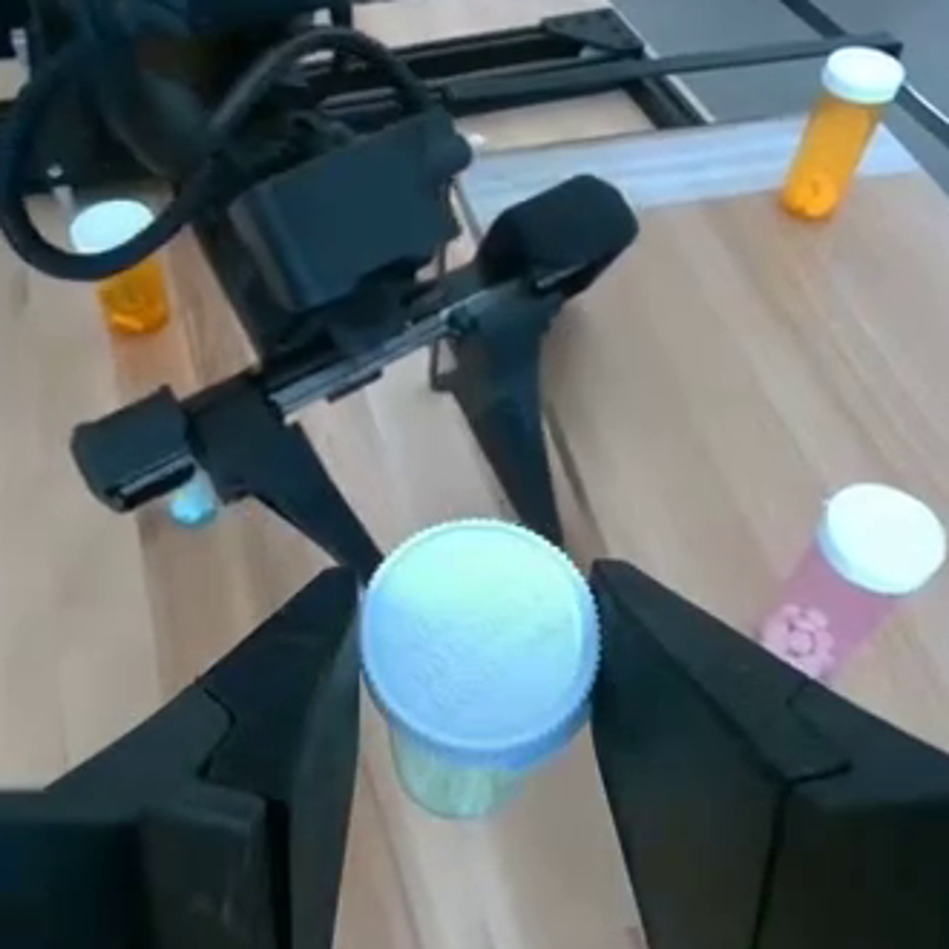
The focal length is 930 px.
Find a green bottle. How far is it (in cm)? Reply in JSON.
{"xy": [473, 668], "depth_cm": 9.3}
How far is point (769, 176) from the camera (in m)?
0.389
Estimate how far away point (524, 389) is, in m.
0.289
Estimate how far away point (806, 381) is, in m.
0.320
